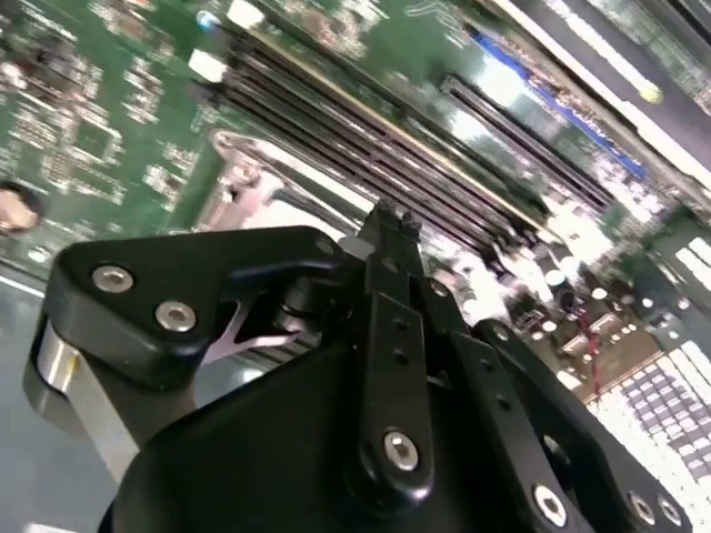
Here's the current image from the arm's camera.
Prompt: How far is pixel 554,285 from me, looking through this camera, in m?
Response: Approx. 0.218m.

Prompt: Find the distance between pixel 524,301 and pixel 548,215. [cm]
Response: Approx. 6.3cm.

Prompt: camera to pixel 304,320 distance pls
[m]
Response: Approx. 0.110m.

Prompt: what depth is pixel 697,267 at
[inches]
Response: Approx. 7.2in.

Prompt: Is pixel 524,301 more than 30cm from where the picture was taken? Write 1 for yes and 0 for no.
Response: 0

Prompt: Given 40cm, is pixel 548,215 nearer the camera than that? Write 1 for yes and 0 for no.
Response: 1

